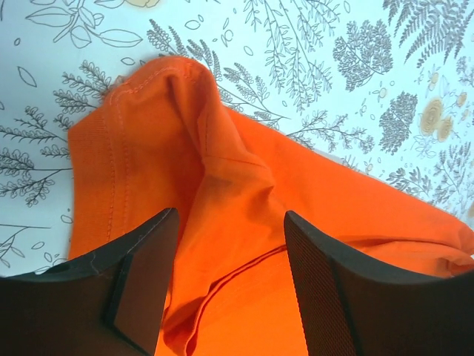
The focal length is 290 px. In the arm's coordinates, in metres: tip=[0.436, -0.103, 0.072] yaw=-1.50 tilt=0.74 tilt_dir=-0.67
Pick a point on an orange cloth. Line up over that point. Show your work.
Orange cloth: pixel (161, 146)
Where the gripper would land: (205, 197)
Error right in the image ≈ -0.017 m
Error up in the image ≈ 0.028 m
Image right, in the arm's axes = (cos(yaw), sin(yaw)) = (cos(-1.50), sin(-1.50)) = (0.071, -0.997)
Image up, in the arm's axes = (-sin(yaw), cos(yaw)) = (0.997, 0.071)
Move = error right × image right + error up × image up = -0.017 × (0.071, -0.997) + 0.028 × (0.997, 0.071) = (0.027, 0.019) m
Target = tip + move = (0.436, -0.103) + (0.027, 0.019) = (0.463, -0.084) m
Length of the move = √(0.027² + 0.019²) = 0.033 m
Lined up already (within 0.02 m)? 0.033 ≥ 0.02, so no
